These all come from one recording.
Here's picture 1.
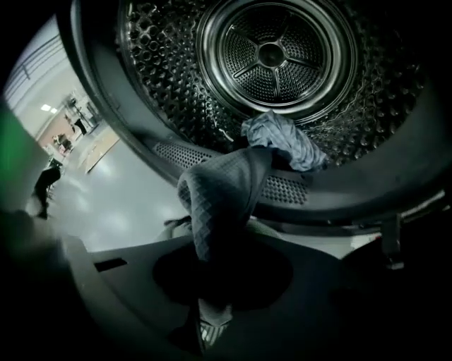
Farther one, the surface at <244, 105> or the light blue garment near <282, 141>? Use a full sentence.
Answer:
Looking at the surface at <244, 105> and the light blue garment near <282, 141>, the one further back is the surface at <244, 105>.
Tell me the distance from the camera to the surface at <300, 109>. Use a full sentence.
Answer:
From the lens, the surface at <300, 109> is about 33.2 cm away.
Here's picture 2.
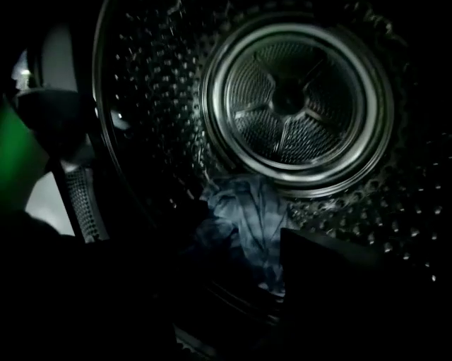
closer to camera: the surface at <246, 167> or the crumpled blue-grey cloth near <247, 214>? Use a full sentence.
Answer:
In this photo, of the surface at <246, 167> and the crumpled blue-grey cloth near <247, 214>, the one closer to the camera is the crumpled blue-grey cloth near <247, 214>.
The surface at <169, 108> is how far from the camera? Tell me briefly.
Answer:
The surface at <169, 108> is at a depth of 26.1 cm.
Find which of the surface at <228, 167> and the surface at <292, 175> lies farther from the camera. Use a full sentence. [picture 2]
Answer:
As for the surface at <228, 167> and the surface at <292, 175>, the farther away is the surface at <228, 167>.
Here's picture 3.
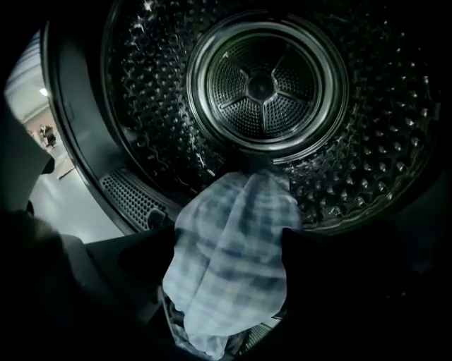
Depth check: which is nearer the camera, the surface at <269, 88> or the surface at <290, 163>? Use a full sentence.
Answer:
Of the two, the surface at <269, 88> and the surface at <290, 163>, the one nearest the camera is the surface at <269, 88>.
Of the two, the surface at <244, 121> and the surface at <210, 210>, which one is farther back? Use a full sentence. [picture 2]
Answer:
Of the surface at <244, 121> and the surface at <210, 210>, the one farther from the camera is the surface at <244, 121>.
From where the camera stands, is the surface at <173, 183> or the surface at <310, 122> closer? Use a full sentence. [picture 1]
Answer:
Looking at the surface at <173, 183> and the surface at <310, 122>, what sits nearer the lens is the surface at <173, 183>.
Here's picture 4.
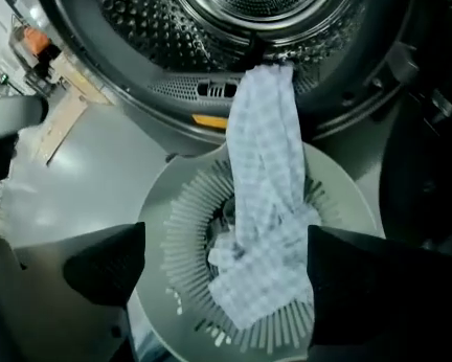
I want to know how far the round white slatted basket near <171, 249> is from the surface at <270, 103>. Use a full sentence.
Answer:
The Euclidean distance from the round white slatted basket near <171, 249> to the surface at <270, 103> measures 31.3 cm.
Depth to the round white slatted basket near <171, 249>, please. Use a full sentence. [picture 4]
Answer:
From where the picture was taken, the round white slatted basket near <171, 249> is about 30.3 cm away.
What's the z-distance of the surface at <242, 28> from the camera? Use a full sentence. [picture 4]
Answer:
The picture puts the surface at <242, 28> at a depth of 40.0 cm.
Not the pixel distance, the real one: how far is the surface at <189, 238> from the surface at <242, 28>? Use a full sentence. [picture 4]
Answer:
Taking depth into account, the surface at <189, 238> and the surface at <242, 28> are 68.2 cm apart.
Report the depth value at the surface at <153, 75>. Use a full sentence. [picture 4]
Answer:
The estimated depth of the surface at <153, 75> from the camera is 26.0 cm.
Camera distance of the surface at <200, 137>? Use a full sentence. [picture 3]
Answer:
The surface at <200, 137> appears at a camera distance of 44.9 cm.
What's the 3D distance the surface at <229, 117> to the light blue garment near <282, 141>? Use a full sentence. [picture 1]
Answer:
The 3D distance between the surface at <229, 117> and the light blue garment near <282, 141> comes to 34.4 cm.
